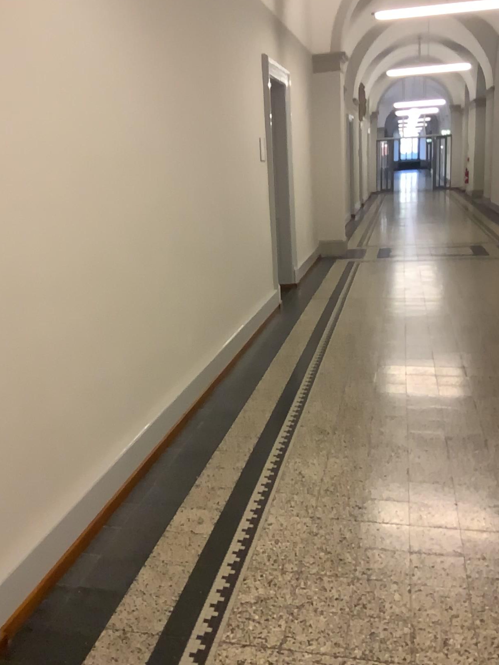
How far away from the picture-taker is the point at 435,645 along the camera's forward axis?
2.10 metres

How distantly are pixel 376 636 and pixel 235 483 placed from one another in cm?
119

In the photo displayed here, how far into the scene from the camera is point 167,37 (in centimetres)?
382

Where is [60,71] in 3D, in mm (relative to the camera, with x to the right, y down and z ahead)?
(-752, -1042, 2603)

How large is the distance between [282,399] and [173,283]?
3.44ft

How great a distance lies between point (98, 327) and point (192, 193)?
161 centimetres

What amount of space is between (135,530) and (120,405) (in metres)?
0.65

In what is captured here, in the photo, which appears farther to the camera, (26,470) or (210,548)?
(210,548)

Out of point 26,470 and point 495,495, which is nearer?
point 26,470

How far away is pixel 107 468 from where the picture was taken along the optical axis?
3.05m

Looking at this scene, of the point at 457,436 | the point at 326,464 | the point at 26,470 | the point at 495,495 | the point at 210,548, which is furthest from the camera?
the point at 457,436

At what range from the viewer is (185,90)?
13.7 ft

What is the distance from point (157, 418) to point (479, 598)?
1.91 metres

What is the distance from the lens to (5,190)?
2242 mm

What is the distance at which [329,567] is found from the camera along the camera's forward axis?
251 centimetres

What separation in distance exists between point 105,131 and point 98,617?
2037 millimetres

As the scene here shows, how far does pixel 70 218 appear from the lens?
8.84 feet

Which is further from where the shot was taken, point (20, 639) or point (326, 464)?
point (326, 464)

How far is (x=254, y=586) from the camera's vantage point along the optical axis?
243 centimetres

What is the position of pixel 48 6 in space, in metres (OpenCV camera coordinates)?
(-0.77, -1.26, 2.51)

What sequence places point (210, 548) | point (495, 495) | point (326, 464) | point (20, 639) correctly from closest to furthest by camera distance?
point (20, 639) < point (210, 548) < point (495, 495) < point (326, 464)

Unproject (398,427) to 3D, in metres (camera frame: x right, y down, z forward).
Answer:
(0.85, 0.54, 3.79)

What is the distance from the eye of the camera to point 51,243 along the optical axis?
2.55m
